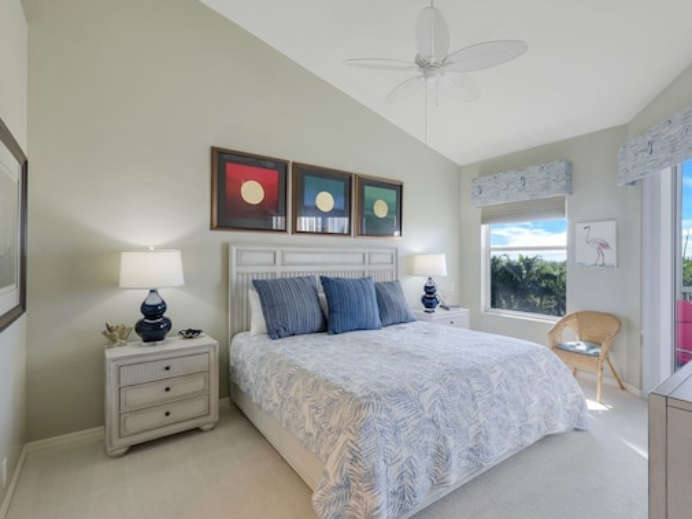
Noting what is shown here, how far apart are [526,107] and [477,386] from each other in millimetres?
2833

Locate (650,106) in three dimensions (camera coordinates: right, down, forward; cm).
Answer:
(264, -133, 291)

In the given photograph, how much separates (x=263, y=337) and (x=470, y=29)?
2.85 metres

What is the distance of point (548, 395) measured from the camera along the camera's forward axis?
92.0 inches

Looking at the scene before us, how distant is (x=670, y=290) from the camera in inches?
117

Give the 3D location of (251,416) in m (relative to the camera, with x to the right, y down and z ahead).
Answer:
(-0.71, 1.21, 2.82)

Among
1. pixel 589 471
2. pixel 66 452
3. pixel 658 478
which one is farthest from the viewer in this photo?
pixel 66 452

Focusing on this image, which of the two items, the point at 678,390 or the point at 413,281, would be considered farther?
the point at 413,281

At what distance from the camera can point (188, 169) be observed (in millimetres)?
3133

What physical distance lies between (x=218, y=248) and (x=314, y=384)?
1.78 m

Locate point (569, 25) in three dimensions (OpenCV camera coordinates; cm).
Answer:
(157, -164, 241)

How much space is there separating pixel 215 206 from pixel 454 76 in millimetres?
2178

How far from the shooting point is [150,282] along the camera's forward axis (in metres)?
2.57

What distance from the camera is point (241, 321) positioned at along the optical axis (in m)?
3.31

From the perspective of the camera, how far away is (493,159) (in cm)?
453

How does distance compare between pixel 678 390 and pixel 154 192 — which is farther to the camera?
pixel 154 192

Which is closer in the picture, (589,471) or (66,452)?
(589,471)

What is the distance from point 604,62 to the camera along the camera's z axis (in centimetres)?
265

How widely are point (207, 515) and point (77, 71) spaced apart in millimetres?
3020

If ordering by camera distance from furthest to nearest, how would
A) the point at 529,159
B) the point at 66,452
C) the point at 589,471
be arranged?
the point at 529,159 → the point at 66,452 → the point at 589,471

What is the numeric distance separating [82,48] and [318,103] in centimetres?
190

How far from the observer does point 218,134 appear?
325cm

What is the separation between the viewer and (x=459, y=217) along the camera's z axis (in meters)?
4.99
